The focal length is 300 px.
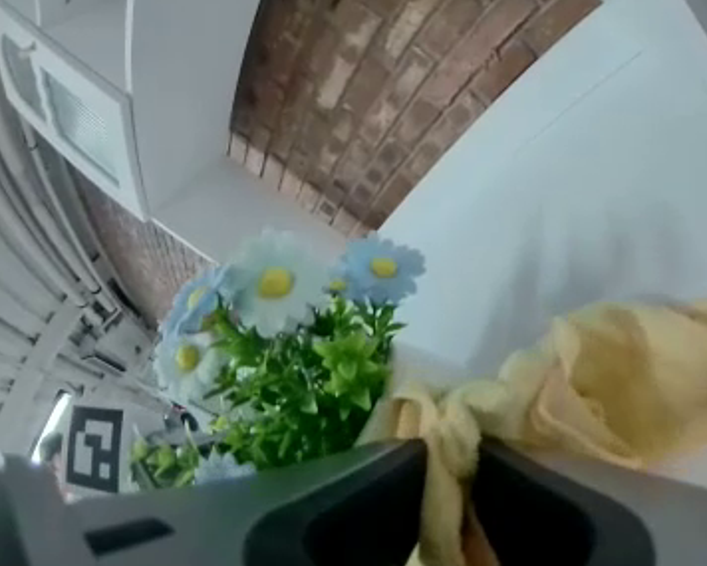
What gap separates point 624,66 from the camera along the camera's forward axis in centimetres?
22.6

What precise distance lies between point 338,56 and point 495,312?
1.837 feet

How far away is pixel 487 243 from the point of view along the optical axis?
1.102ft

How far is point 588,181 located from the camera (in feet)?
0.69

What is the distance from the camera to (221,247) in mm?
660

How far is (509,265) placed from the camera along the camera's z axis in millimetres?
269

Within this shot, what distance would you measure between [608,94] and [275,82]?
0.65 meters

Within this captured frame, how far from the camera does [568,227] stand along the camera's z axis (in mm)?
209

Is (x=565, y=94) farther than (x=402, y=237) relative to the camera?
No

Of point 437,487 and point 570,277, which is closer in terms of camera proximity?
point 437,487

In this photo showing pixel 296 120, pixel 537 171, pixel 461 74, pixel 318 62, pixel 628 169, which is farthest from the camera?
pixel 296 120

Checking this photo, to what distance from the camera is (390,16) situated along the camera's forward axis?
1.379ft

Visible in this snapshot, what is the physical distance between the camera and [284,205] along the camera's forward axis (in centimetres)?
76.2

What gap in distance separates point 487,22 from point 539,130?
19.9cm

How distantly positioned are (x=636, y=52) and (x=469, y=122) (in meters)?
0.31

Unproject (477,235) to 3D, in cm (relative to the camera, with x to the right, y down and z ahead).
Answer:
(16.3, -6.6, 37.5)

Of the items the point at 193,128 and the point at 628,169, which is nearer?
the point at 628,169

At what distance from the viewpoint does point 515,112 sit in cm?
37.3

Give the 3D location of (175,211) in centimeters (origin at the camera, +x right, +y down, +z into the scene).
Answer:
(-39.5, -15.3, 65.1)

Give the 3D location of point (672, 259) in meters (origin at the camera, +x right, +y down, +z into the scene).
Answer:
(0.175, -0.016, 0.106)

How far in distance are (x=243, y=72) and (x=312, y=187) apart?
0.33m

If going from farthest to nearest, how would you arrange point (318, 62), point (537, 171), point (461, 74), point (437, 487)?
point (318, 62) > point (461, 74) > point (537, 171) > point (437, 487)

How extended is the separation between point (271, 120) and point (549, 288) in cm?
73.6
